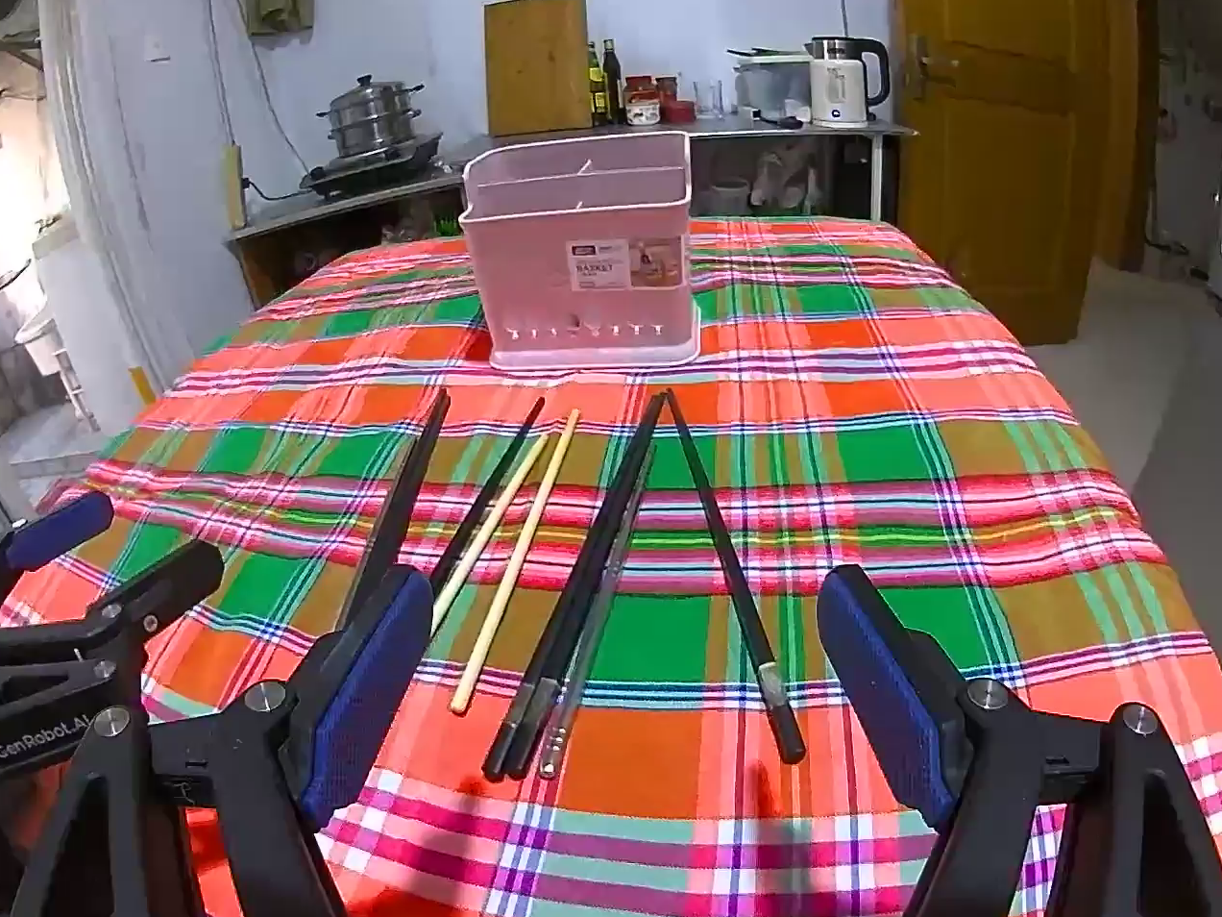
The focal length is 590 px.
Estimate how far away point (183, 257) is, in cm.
117.4
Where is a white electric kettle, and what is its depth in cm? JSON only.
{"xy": [840, 75], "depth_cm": 119.0}
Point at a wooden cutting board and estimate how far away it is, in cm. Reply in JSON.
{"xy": [535, 37], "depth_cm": 148.6}
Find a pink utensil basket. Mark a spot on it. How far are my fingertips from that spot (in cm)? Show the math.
Where the fingertips would meet: pixel (624, 582), depth ≈ 12.9 cm
Pink utensil basket: pixel (573, 227), depth ≈ 34.6 cm
Ahead = object depth - fingertip depth = 34.6 - 12.9 = 21.7 cm
Right of the fingertips ≈ -2.9 cm
Down from the fingertips ≈ -15.3 cm
Total distance = √(ahead² + right² + down²) = √(21.7² + (-2.9)² + (-15.3)²) = 26.7 cm
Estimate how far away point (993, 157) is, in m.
1.36
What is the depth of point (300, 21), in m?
1.37
